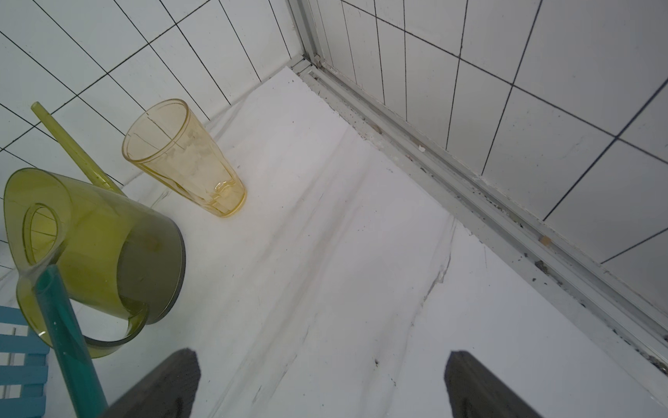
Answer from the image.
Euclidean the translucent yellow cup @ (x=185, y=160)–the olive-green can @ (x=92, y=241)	12.1 centimetres.
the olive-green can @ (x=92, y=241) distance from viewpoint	25.8 centimetres.
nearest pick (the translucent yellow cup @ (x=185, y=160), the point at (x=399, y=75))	The translucent yellow cup @ (x=185, y=160).
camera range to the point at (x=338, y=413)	23.2 centimetres.
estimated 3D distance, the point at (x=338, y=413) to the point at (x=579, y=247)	28.4 centimetres.
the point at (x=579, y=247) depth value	27.4 centimetres.
